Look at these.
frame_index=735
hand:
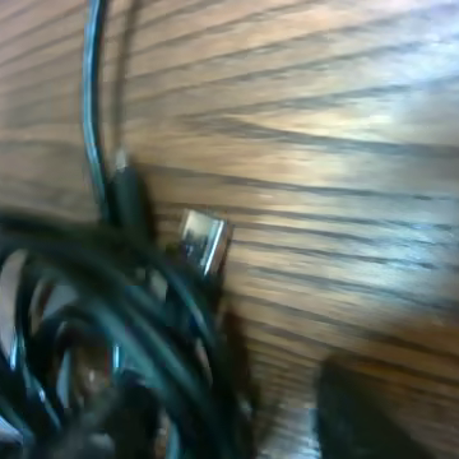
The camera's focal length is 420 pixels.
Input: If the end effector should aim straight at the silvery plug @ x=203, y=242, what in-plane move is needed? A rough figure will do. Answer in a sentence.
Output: 1 cm left and 2 cm up should do it.
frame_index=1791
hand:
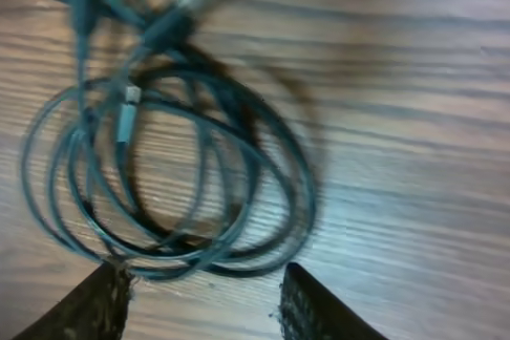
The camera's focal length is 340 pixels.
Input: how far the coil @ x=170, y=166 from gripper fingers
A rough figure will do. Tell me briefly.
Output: Close to 8 cm.
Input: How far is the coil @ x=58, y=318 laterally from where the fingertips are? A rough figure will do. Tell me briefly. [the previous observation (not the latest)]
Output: Something like 6 cm left.
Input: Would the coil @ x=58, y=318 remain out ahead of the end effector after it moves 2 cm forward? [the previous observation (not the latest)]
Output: yes
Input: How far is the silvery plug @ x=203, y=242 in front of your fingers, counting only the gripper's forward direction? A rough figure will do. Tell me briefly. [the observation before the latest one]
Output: 3 cm in the pointing direction.
